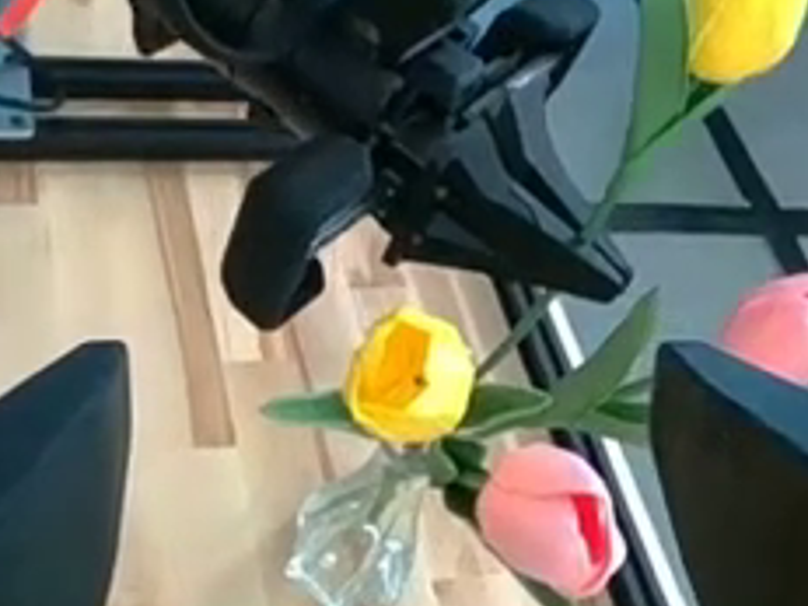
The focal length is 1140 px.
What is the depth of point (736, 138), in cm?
230.2
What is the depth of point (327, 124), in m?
0.395
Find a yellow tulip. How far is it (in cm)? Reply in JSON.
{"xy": [407, 394], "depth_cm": 29.3}
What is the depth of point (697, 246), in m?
2.059
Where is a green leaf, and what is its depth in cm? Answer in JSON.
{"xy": [592, 380], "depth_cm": 40.0}
